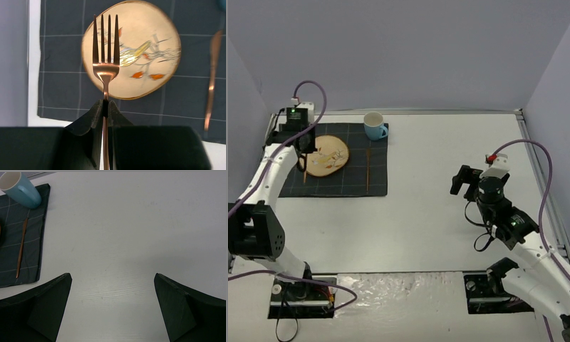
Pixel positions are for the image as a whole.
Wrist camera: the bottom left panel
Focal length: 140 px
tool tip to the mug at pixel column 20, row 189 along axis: 32.7 cm.
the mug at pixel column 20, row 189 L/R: Left.
